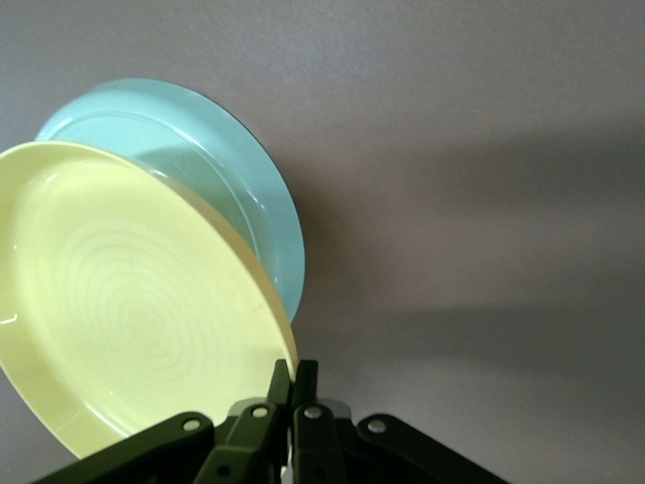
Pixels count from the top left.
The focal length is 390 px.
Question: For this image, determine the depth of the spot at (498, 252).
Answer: 17.9 cm

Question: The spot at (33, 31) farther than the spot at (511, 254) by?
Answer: 3.0 cm

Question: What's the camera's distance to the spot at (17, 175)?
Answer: 16.1 cm

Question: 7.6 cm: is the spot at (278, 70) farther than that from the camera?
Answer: Yep

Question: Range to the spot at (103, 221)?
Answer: 16.5 cm

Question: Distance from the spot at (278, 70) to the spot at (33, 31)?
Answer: 14.2 cm

